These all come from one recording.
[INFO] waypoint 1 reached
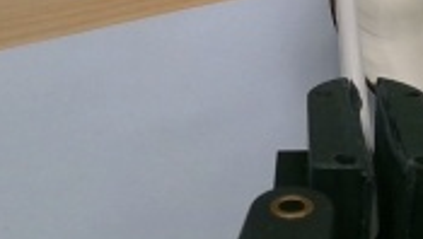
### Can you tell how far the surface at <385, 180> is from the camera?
0.081m.

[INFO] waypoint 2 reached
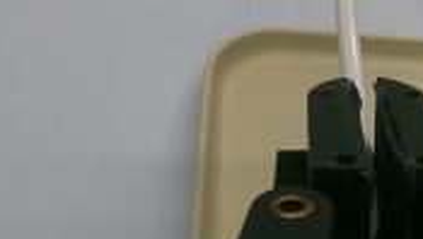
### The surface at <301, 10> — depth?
0.286m.

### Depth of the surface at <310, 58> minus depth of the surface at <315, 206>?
0.175m.

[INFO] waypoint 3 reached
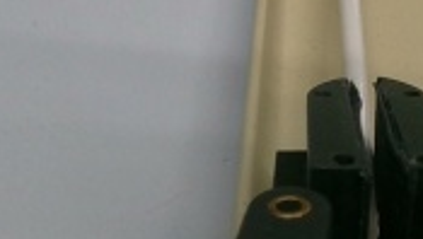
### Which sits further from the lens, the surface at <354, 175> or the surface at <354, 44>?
The surface at <354, 44>.

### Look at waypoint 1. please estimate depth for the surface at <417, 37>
0.210m.

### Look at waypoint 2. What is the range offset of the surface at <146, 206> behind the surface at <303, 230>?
0.124m.

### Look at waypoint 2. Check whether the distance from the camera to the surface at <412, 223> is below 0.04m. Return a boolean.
False

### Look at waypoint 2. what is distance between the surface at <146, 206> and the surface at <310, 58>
0.107m.

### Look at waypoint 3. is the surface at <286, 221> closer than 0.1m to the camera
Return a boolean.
True

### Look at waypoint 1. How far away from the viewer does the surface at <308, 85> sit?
0.212m.

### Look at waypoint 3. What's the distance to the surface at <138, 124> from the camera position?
0.136m.

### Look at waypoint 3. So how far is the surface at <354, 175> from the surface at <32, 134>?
0.085m.

